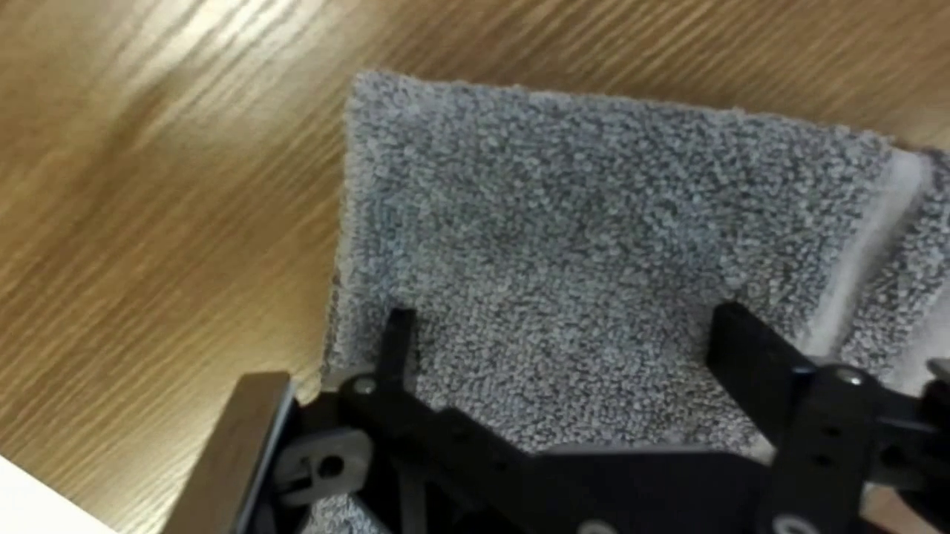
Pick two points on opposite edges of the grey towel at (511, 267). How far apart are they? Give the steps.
True size ≈ 14.0 cm
Endpoints: (340, 250), (828, 300)
Size in the image = √((828 - 340)² + (300 - 250)²) = 491 px
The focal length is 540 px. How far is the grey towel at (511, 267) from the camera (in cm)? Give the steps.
Depth = focal length · true size / size in the image = 540 · 14.0 / 491 = 15.4 cm
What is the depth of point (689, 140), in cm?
14.4
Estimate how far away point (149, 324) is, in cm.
17.1
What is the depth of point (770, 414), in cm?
13.1
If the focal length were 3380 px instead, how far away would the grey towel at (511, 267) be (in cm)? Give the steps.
Depth = focal length · true size / size in the image = 3380 · 14.0 / 491 = 96.4 cm
